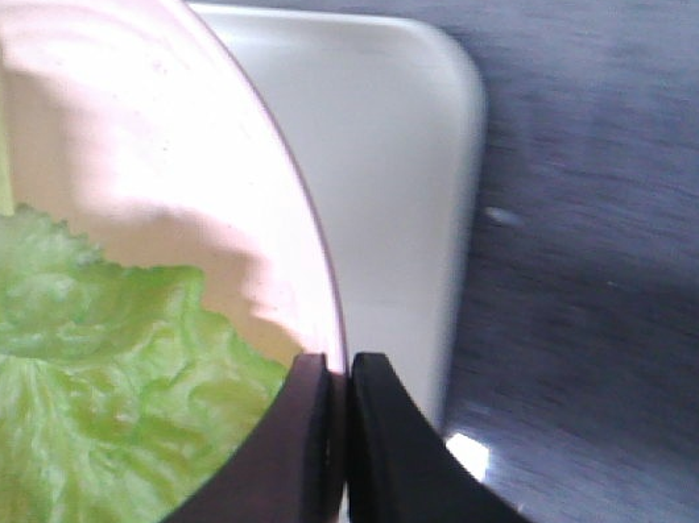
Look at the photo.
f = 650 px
Query: Measure pixel <489, 156> to pixel <129, 286>, straight line. [cm] Tell me briefly.
Result: Straight line: 14.7 centimetres.
Query: the depth at pixel <489, 156>? [cm] Answer in a sentence.
Result: The camera is 24.4 centimetres from pixel <489, 156>.
Query: Give an estimate of the distance between pixel <397, 386> and pixel <187, 385>. [cm] Tell me briefly.
Result: About 5.9 centimetres.
